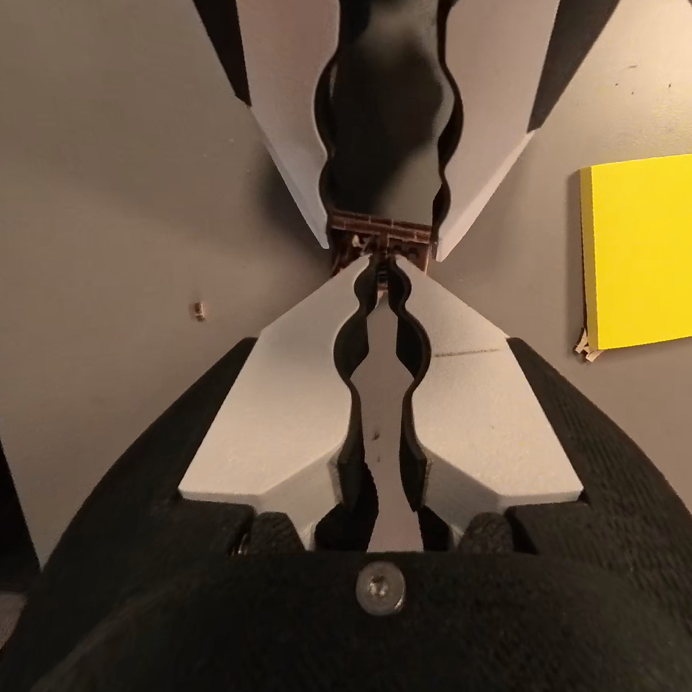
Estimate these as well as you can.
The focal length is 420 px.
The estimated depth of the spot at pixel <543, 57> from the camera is 0.09 metres.
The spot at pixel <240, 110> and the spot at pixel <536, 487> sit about 0.16 metres from each other.
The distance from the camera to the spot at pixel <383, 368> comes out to 0.19 metres.
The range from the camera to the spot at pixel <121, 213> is 0.17 metres.
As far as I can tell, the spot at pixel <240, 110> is 0.16 metres from the camera.
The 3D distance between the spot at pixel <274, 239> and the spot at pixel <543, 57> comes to 0.11 metres.
